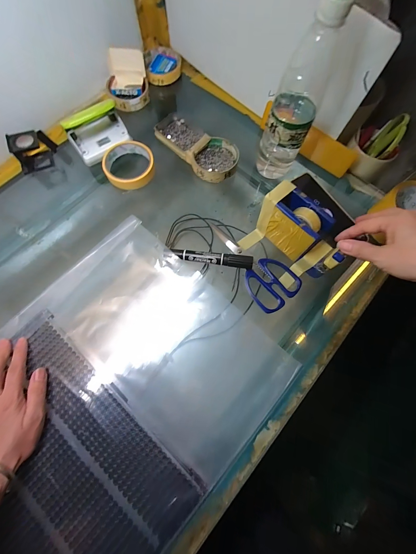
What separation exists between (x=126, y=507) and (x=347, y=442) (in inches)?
42.66

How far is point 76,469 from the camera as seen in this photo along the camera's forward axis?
302mm

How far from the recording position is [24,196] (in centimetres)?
50.9

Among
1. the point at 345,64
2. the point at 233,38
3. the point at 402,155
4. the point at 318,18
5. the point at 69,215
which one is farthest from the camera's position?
the point at 69,215

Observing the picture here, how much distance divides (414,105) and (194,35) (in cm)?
44.5

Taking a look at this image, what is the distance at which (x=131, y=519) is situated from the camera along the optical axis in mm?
285

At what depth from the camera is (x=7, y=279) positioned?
60.4cm

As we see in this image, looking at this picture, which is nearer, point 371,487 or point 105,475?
point 105,475

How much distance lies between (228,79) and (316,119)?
276 millimetres

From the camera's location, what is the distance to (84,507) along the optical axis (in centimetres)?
29.2

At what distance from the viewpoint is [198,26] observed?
481mm

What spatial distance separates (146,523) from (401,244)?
0.432 meters

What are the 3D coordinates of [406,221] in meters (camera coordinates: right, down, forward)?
(0.204, -0.057, 0.241)

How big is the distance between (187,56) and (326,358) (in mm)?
671

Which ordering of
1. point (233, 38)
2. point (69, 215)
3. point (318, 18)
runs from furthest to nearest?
point (69, 215) → point (233, 38) → point (318, 18)

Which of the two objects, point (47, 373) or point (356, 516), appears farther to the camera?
point (356, 516)

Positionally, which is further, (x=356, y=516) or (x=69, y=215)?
(x=356, y=516)

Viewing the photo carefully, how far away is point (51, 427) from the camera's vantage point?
1.029 feet

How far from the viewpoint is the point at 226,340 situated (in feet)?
1.647

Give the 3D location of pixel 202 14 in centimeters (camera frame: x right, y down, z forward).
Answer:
(-1.1, -52.3, 46.6)

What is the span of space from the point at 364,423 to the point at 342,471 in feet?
0.708

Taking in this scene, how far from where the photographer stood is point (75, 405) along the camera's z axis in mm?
320

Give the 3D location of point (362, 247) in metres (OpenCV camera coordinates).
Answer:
(0.185, -0.035, 0.280)
